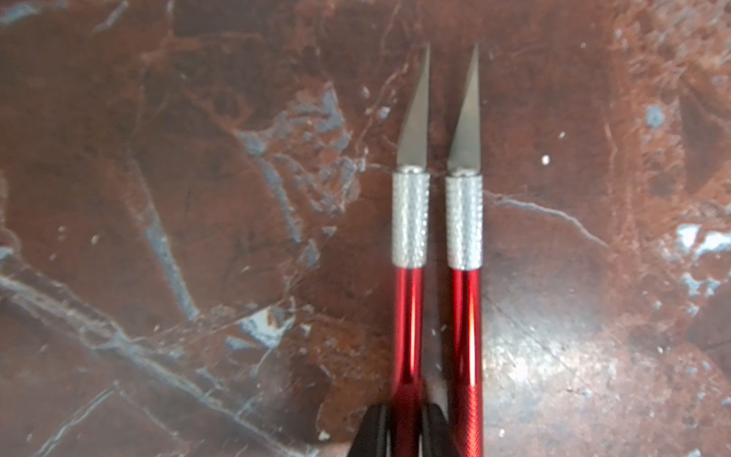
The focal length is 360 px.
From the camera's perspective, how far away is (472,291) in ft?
0.271

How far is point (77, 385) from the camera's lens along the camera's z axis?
0.326 ft

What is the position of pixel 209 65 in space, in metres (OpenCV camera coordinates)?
(-0.033, -0.033, 0.080)

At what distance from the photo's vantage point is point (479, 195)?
7.7cm

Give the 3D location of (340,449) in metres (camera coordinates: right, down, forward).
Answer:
(-0.006, 0.056, 0.101)

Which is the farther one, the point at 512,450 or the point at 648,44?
the point at 512,450

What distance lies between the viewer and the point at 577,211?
83mm

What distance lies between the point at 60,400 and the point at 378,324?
8.2 cm

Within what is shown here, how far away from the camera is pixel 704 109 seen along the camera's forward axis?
7.6 centimetres

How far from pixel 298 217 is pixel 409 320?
0.114ft

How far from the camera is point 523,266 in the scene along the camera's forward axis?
8.7 cm

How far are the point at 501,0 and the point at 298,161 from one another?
5.5 centimetres

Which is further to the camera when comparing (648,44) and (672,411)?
(672,411)

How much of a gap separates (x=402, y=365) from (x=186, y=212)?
6.1cm

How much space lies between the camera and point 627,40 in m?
0.074

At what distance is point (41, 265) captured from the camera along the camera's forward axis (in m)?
0.092

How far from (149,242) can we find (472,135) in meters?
0.077

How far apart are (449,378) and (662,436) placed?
0.066 m

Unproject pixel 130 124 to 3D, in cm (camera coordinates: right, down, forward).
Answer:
(-5.0, -2.1, 8.4)

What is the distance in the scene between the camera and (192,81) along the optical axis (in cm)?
8.1
